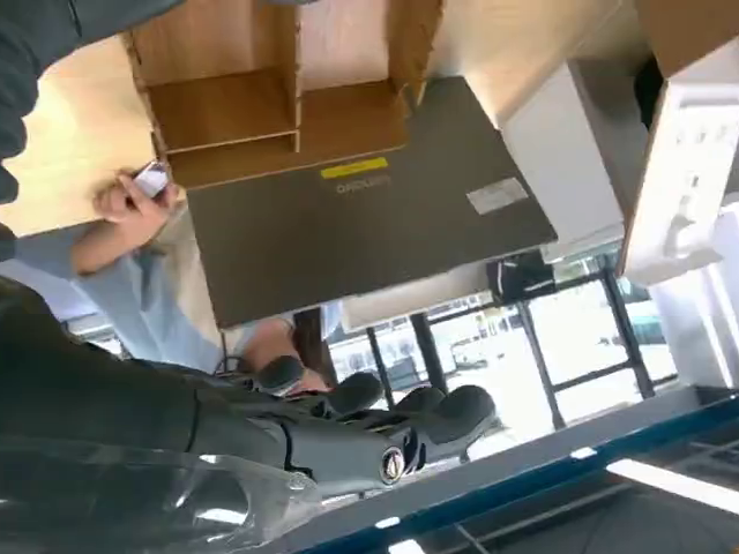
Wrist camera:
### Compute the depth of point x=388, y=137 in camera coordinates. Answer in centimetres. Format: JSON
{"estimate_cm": 39.9}

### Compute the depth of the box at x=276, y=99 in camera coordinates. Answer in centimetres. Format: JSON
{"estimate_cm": 35.7}

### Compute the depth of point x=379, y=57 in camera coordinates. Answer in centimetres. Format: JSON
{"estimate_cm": 39.0}

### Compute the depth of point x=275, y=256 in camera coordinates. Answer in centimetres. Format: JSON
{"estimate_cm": 47.4}

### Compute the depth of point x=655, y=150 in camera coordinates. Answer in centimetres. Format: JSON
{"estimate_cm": 54.6}

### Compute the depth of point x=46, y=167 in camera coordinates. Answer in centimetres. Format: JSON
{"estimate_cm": 53.5}

